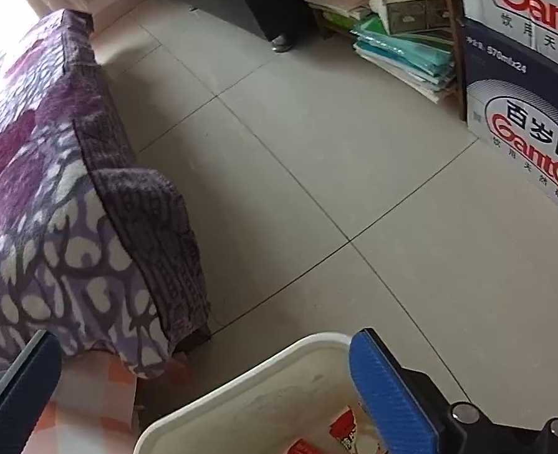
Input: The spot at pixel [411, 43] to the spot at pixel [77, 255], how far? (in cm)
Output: Around 62.5 cm.
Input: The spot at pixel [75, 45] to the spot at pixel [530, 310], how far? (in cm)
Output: Around 104.9 cm.
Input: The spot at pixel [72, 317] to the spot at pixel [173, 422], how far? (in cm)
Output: Around 16.6 cm.
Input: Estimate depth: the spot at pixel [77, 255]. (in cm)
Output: Somewhere near 35.6 cm.
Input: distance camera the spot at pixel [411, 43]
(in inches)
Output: It's about 23.8 in away.
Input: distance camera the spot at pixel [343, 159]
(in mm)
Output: Roughly 719 mm.
